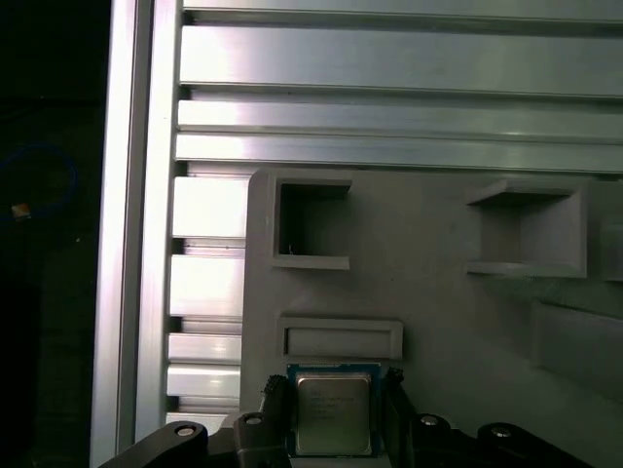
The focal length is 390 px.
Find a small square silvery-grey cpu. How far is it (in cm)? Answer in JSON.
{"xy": [334, 400], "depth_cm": 15.0}
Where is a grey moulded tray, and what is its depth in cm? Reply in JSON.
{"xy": [532, 219], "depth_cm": 17.8}
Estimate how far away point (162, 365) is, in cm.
19.8
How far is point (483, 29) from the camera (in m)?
0.203
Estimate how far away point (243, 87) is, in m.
0.203
